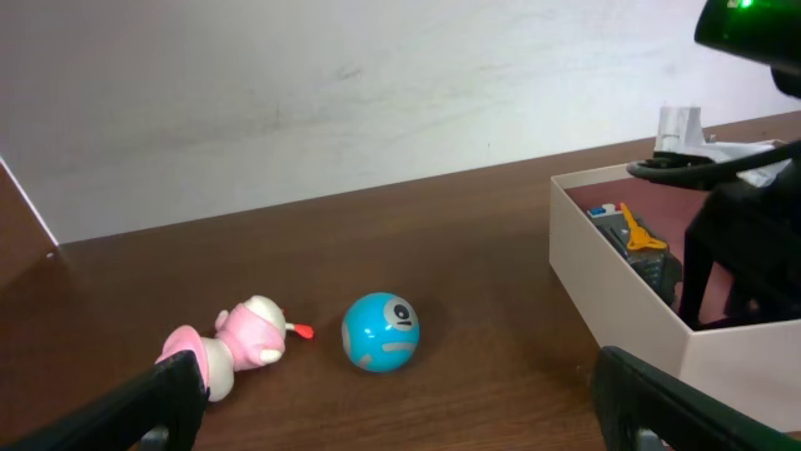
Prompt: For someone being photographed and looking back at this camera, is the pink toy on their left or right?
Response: right

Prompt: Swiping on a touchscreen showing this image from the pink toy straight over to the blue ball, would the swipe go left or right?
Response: right

